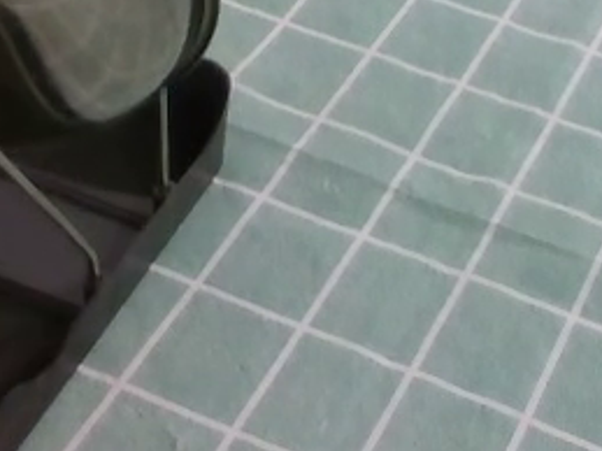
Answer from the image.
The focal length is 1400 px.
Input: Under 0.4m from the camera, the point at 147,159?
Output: No
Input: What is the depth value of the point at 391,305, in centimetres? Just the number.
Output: 46.5
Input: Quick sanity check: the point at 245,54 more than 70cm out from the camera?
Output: No
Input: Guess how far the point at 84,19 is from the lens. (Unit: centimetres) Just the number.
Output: 33.8
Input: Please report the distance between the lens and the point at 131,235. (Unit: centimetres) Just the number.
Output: 47.7
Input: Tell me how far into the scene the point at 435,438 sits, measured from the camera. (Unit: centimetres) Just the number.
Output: 42.8
